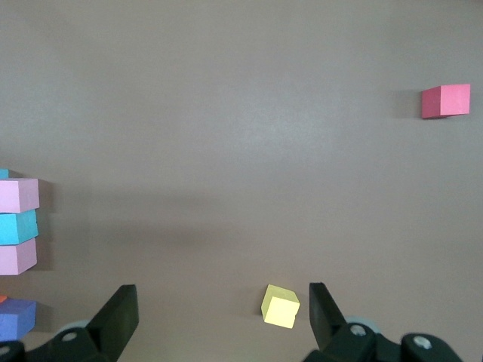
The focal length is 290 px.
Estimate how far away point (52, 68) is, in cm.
59.5
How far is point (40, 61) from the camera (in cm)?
59.2
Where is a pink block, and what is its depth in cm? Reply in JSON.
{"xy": [445, 101], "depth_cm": 58.5}
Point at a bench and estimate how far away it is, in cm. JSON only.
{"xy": [226, 113], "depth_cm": 62.1}
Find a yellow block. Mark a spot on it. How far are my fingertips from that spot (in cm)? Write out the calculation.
Where the fingertips would meet: at (224, 288), depth ≈ 16.4 cm
Yellow block: at (280, 307), depth ≈ 61.0 cm
Forward = object depth - fingertip depth = 61.0 - 16.4 = 44.6 cm
Right of the fingertips ≈ 8.8 cm
Down from the fingertips ≈ 20.3 cm
Distance = √(forward² + right² + down²) = √(44.6² + 8.8² + 20.3²) = 49.8 cm
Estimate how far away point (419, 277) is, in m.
0.680
